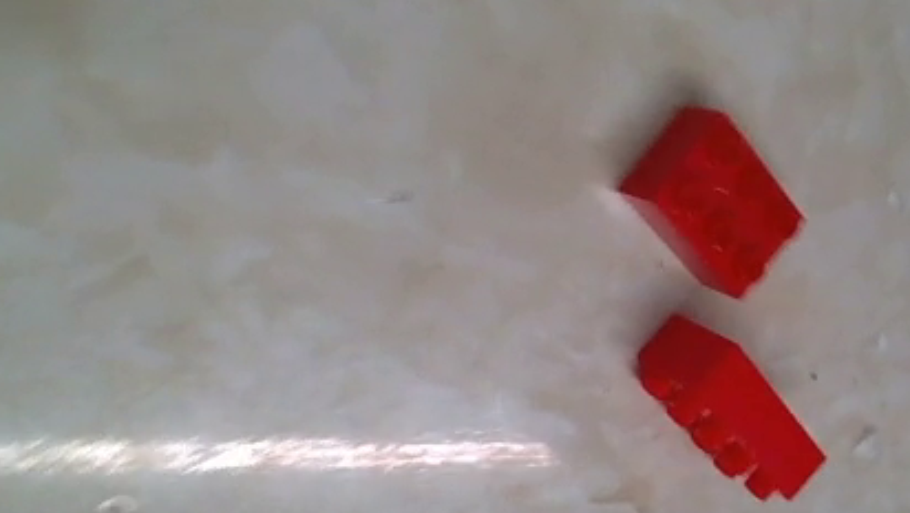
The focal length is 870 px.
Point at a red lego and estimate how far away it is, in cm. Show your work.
Location: (701, 186)
Opposite edges: (658, 135), (769, 261)
Apparent size = √((769 - 658)² + (261 - 135)²) = 168 px
Real size ≈ 5.0 cm
Depth = focal length · real size / apparent size = 870 · 5.0 / 168 = 25.9 cm
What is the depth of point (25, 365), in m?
0.197
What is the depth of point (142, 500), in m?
0.219
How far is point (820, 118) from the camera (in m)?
0.273
